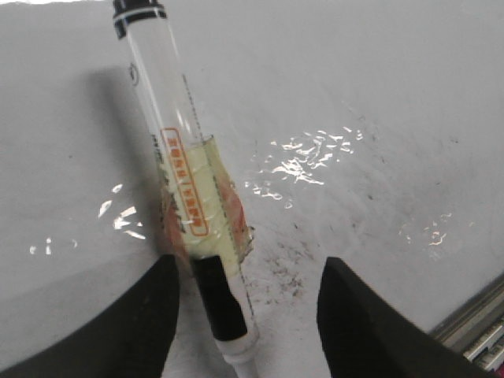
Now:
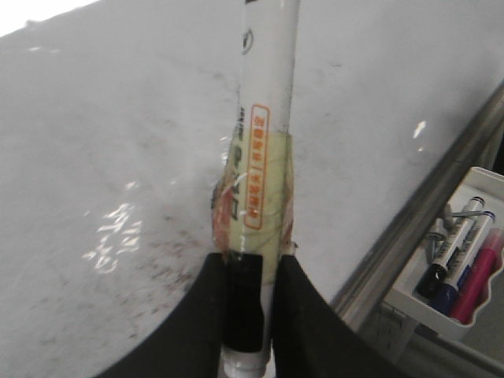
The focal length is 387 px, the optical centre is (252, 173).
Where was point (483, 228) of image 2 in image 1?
out of view
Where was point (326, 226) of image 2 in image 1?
[412, 285]
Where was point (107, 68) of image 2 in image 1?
[285, 84]
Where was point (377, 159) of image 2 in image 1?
[468, 239]
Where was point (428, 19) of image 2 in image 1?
out of view
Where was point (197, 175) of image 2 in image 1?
[324, 199]
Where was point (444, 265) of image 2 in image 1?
[471, 362]
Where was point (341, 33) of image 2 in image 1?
[466, 114]
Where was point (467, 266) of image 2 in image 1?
[493, 370]
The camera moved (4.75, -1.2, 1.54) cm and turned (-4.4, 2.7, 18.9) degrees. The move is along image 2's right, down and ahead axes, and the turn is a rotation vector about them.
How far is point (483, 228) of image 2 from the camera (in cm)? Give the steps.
In image 1: out of view, so can't triangulate
Estimated depth ≈ 41.1 cm
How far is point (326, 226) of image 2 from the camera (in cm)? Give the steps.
In image 1: (412, 285)
Lens distortion: small
Without the rotation = (412, 285) rotated by (4.4, -2.7, -18.9) degrees = (411, 200)
Shift in x = 411 − 326 = 85 px
Pixels from centre = 411 − 252 = 159 px
Depth = (focal length × move right − pixels from centre × move ahead) ÷ shift = (387 × 4.75 − 159 × 1.54) ÷ 85 = (1838.25 − 244.86) ÷ 85 = 1593.39 ÷ 85 = 18.7 cm
